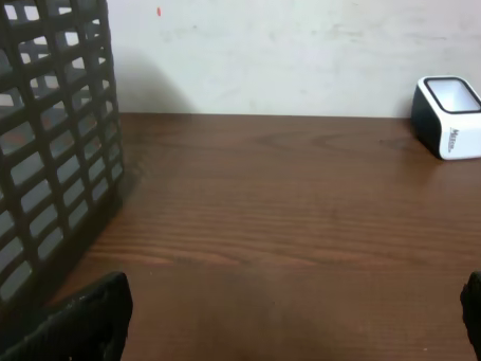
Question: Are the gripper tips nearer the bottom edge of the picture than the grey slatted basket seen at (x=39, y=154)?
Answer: yes

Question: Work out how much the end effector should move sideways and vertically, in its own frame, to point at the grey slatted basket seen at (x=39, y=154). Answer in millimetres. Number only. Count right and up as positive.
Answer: -178, -22

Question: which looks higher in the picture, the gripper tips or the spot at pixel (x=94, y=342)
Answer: the gripper tips

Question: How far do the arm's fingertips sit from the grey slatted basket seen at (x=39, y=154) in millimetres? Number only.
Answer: 233

